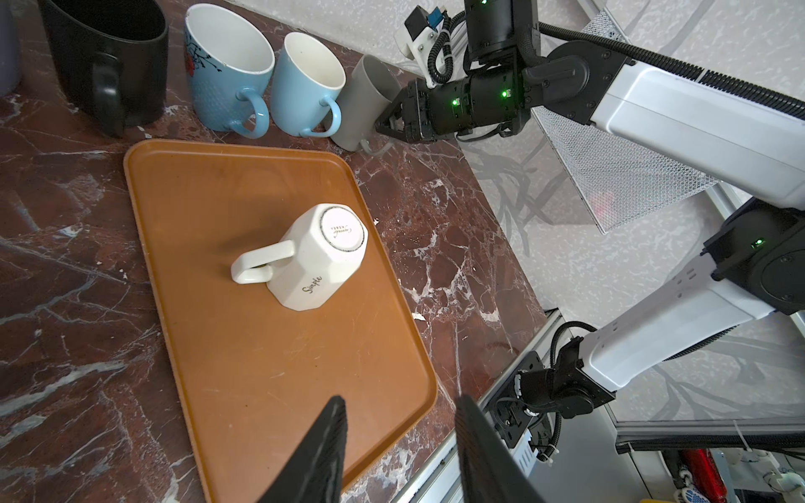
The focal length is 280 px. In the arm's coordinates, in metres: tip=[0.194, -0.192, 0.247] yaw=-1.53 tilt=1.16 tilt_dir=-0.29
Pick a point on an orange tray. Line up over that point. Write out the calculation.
Orange tray: pixel (261, 370)
Spot straight below the gripper: (239, 437)
Gap right in the picture ≈ 0.005 m
Gap up in the picture ≈ 0.053 m
Picture right, in the arm's axes = (cos(yaw), sin(yaw)) = (cos(-1.53), sin(-1.53)) = (0.041, -0.999)
Picture up, in the arm's axes = (-sin(yaw), cos(yaw)) = (0.999, 0.041)
Move = gap right × picture right + gap up × picture up = 0.005 × (0.041, -0.999) + 0.053 × (0.999, 0.041) = (0.053, -0.003) m
Goal = tip + move = (0.194, -0.192) + (0.053, -0.003) = (0.247, -0.195) m
Distance to move = √(0.053² + (-0.003)²) = 0.053 m
Lined up to begin with (within 0.02 m)? 0.053 ≥ 0.02, so no
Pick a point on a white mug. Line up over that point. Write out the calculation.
White mug: pixel (313, 257)
Spot straight below the gripper: (239, 437)
Gap right in the picture ≈ 0.005 m
Gap up in the picture ≈ 0.127 m
Picture right, in the arm's axes = (cos(yaw), sin(yaw)) = (cos(-1.53), sin(-1.53)) = (0.041, -0.999)
Picture up, in the arm's axes = (-sin(yaw), cos(yaw)) = (0.999, 0.041)
Move = gap right × picture right + gap up × picture up = 0.005 × (0.041, -0.999) + 0.127 × (0.999, 0.041) = (0.127, 0.000) m
Goal = tip + move = (0.194, -0.192) + (0.127, 0.000) = (0.321, -0.192) m
Distance to move = √(0.127² + 0.000²) = 0.127 m
Lined up to begin with (within 0.02 m)? 0.127 ≥ 0.02, so no
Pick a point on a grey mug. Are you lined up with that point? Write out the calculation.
Grey mug: pixel (366, 104)
Spot straight below the gripper: (239, 437)
Gap right in the picture ≈ 0.041 m
Gap up in the picture ≈ 0.382 m
Picture right, in the arm's axes = (cos(yaw), sin(yaw)) = (cos(-1.53), sin(-1.53)) = (0.041, -0.999)
Picture up, in the arm's axes = (-sin(yaw), cos(yaw)) = (0.999, 0.041)
Move = gap right × picture right + gap up × picture up = 0.041 × (0.041, -0.999) + 0.382 × (0.999, 0.041) = (0.383, -0.025) m
Goal = tip + move = (0.194, -0.192) + (0.383, -0.025) = (0.577, -0.217) m
Distance to move = √(0.383² + (-0.025)²) = 0.384 m
Lined up (within 0.02 m)? 0.384 ≥ 0.02, so no
